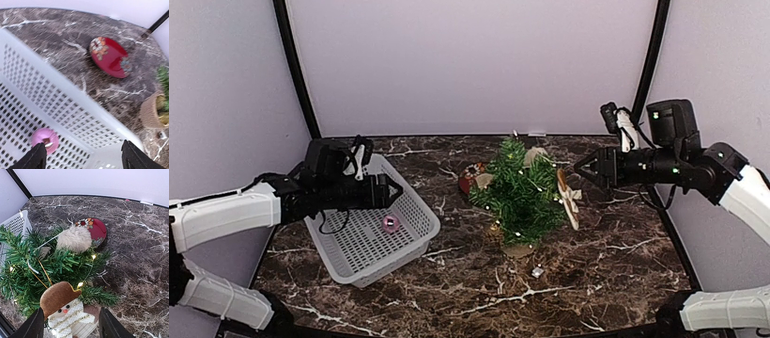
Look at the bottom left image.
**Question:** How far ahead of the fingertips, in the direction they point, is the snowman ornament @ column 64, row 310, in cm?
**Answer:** 3.5 centimeters from the fingertips.

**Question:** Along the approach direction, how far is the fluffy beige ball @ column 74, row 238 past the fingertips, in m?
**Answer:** About 0.106 meters, forward only.

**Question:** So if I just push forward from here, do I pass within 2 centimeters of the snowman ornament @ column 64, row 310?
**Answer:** no

